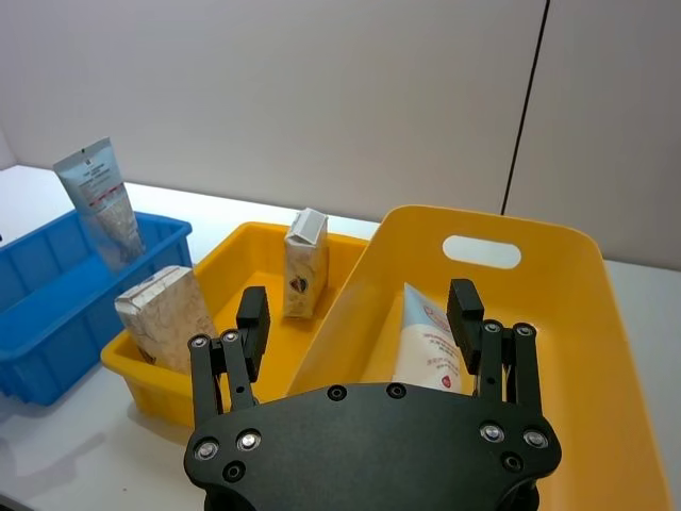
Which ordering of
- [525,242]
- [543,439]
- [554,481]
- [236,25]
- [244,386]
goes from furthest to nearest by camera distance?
[236,25] → [525,242] → [554,481] → [244,386] → [543,439]

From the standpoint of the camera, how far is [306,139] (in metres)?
0.562

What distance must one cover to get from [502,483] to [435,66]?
0.450m

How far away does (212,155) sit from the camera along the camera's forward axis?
0.638 m

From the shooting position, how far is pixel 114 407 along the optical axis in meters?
0.373

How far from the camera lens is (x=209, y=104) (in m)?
0.589

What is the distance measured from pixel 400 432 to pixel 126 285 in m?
0.393

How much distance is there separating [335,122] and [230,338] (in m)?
0.433

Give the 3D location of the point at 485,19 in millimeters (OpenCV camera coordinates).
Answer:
(146, -237, 420)

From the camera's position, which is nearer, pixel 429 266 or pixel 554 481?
pixel 554 481

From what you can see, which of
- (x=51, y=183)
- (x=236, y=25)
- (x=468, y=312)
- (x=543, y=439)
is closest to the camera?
(x=543, y=439)

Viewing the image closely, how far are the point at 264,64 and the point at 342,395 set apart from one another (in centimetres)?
50.4

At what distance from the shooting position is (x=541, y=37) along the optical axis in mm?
414

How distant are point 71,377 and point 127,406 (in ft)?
0.208

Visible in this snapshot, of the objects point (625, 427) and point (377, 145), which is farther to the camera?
point (377, 145)

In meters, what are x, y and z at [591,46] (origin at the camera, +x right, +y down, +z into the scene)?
(0.242, -0.201, 0.402)

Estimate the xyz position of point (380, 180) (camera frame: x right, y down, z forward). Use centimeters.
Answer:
(5.1, -9.7, 55.5)

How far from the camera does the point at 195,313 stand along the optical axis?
366 mm

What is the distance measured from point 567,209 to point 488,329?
0.404 metres

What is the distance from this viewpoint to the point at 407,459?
0.323 ft

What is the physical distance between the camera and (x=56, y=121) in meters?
0.723

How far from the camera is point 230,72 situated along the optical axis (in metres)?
0.549

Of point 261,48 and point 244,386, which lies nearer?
point 244,386
